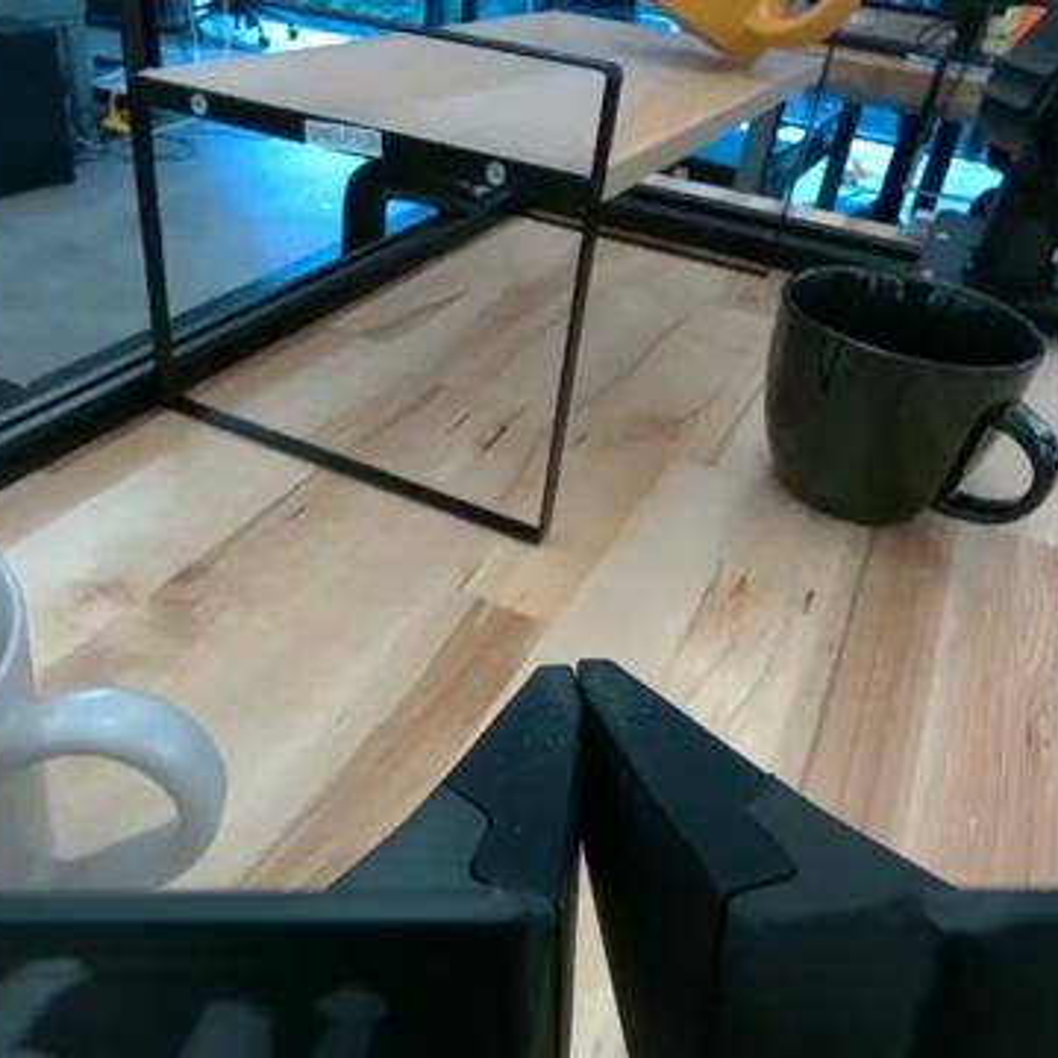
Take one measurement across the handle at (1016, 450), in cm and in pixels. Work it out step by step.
Actual span ≈ 5.3 cm
Edge pixels: (981, 522), (1036, 412)
Span in pixels = sqrt((1036 - 981)^2 + (522 - 412)^2) = 123 px
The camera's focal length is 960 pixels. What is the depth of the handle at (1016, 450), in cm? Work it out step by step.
Distance = focal length * actual span / span in pixels = 960 * 5.3 / 123 = 41.4 cm
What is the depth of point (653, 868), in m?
0.074
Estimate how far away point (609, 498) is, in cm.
42.9
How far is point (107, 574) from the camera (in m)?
0.353
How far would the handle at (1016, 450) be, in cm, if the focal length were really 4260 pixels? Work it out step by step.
Distance = focal length * actual span / span in pixels = 4260 * 5.3 / 123 = 183.6 cm
